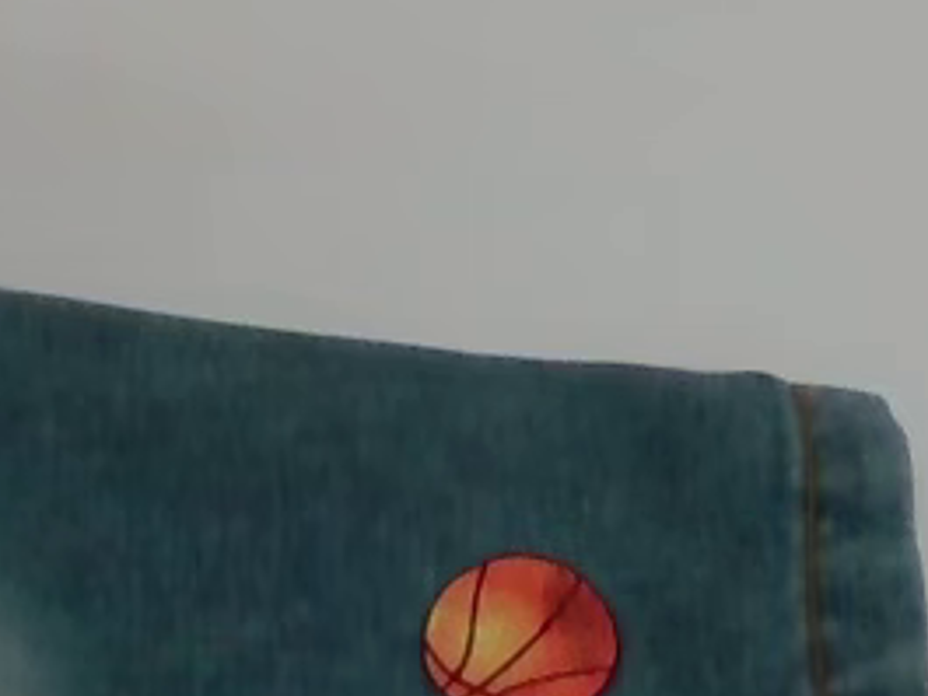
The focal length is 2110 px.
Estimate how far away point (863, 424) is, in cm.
31.0
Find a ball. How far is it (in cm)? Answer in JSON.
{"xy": [520, 638], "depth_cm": 29.3}
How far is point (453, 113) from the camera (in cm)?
36.2
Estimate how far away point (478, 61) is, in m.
0.371
